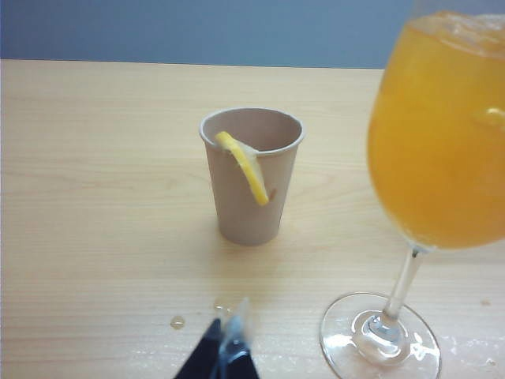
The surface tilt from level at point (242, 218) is 80 deg.
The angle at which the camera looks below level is 36 deg.
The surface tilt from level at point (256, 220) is 81 deg.
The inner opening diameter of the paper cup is 70 mm.
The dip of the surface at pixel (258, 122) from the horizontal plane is 78 deg.
